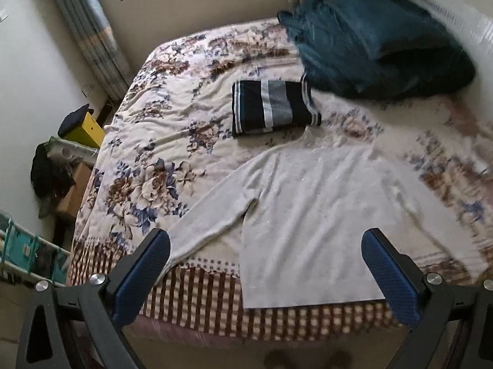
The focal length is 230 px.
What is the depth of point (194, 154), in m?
0.64
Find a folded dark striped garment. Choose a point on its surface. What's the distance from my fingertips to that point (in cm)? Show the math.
Where the fingertips would meet: at (264, 219), depth: about 13.1 cm
Folded dark striped garment: at (272, 106), depth: about 63.7 cm
Ahead = object depth - fingertip depth = 63.7 - 13.1 = 50.6 cm
Right of the fingertips: about 2.2 cm
Down from the fingertips: about -18.2 cm
Distance = sqrt(ahead^2 + right^2 + down^2) = sqrt(50.6^2 + 2.2^2 + (-18.2)^2) = 53.8 cm
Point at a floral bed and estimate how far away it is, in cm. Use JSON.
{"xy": [173, 102], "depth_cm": 80.7}
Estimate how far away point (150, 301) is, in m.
0.40
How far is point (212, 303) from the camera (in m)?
0.40
